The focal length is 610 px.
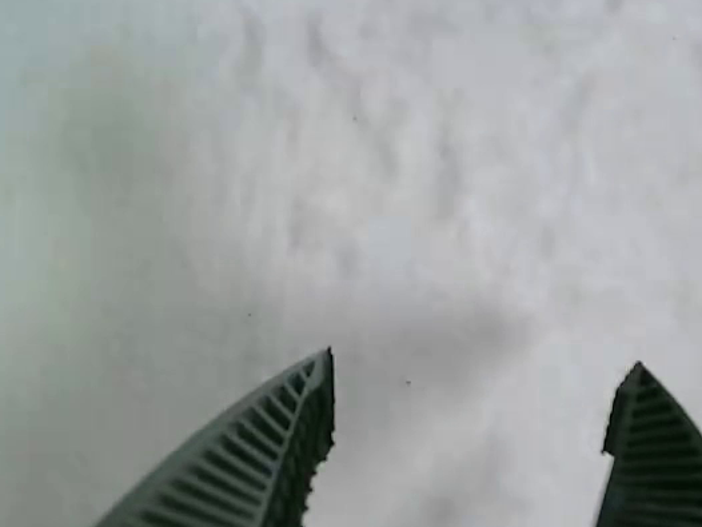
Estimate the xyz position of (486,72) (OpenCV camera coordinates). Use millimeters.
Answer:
(33, -46, 147)

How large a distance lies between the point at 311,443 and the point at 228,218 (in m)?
0.070

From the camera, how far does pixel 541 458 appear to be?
0.457 ft

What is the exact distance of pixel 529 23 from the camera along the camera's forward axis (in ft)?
0.478

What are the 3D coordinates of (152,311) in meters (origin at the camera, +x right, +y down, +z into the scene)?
(-0.052, 0.013, 0.159)

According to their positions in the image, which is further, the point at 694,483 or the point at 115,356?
the point at 115,356

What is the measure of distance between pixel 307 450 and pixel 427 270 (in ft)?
0.188

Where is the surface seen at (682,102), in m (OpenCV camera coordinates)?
(0.076, -0.037, 0.138)

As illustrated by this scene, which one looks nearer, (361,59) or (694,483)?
(694,483)

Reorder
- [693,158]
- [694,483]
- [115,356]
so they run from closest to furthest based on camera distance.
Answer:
[694,483] < [693,158] < [115,356]

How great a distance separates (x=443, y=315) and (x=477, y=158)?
0.127 ft

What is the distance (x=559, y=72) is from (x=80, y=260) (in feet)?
0.432

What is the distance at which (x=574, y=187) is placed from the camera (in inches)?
5.56

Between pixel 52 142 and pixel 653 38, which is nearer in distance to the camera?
pixel 653 38

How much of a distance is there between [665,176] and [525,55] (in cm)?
4.3

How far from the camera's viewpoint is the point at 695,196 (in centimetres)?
13.6

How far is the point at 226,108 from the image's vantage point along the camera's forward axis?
6.26 inches

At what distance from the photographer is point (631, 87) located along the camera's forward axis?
140mm

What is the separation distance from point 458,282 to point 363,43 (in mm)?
65

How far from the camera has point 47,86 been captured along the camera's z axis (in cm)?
17.0

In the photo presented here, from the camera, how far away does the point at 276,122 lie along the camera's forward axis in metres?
0.156

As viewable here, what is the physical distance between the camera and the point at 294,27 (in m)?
0.157

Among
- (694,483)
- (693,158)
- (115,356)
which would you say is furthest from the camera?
(115,356)
